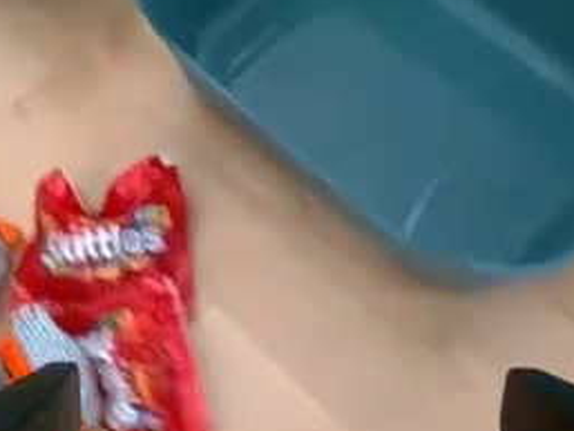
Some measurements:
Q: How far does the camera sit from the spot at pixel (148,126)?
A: 33.5 centimeters
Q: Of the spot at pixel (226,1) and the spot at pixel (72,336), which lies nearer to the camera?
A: the spot at pixel (72,336)
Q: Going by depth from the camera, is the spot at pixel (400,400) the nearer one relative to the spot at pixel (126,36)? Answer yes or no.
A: yes
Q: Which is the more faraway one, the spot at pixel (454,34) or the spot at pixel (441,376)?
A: the spot at pixel (454,34)
